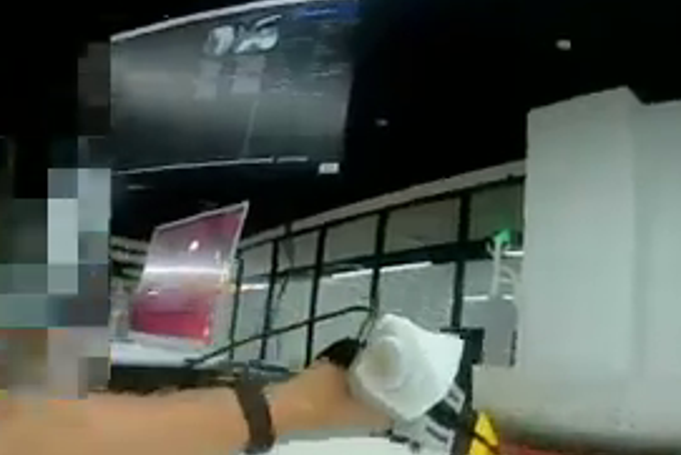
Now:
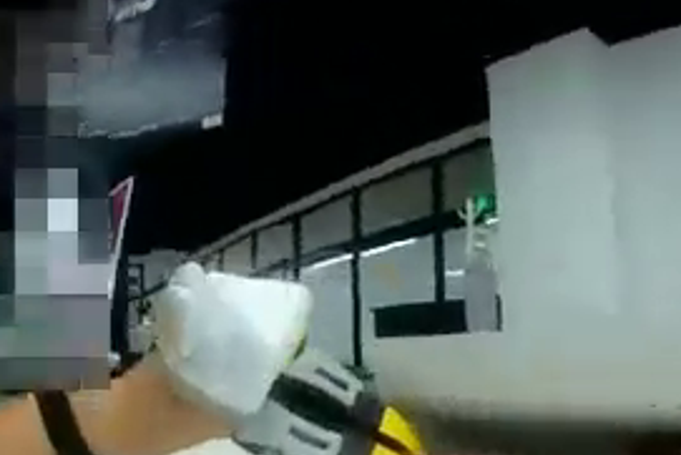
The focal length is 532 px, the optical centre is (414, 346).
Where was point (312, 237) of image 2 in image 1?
[335, 249]
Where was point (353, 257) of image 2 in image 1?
[372, 273]
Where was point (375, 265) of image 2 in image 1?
[393, 282]
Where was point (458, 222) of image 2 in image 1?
[484, 254]
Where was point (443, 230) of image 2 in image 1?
[466, 258]
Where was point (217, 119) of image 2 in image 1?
[334, 166]
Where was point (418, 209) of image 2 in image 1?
[443, 236]
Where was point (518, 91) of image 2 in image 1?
[556, 139]
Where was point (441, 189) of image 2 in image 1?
[467, 220]
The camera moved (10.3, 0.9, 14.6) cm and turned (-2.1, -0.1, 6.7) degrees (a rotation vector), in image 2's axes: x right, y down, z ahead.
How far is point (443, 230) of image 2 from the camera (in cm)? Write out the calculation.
Match in image 1: (466, 258)
Lens distortion: small
Corrected for the turn = (466, 258) rotated by (2.1, 0.1, -6.7) degrees = (455, 232)
Parallax in x = 455 − 443 = 12 px
Pixels from centre = 455 − 414 = 41 px
Depth = (focal length × move right − pixels from centre × move ahead) / parallax = (532 × 10.3 − 41 × 14.6) / 12 = (5479.6 − 598.6) / 12 = 4881 / 12 = 406.8 cm
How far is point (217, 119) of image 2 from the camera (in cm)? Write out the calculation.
Match in image 1: (334, 166)
Lens distortion: too large to triangulate
Estimated depth ≈ 60.7 cm
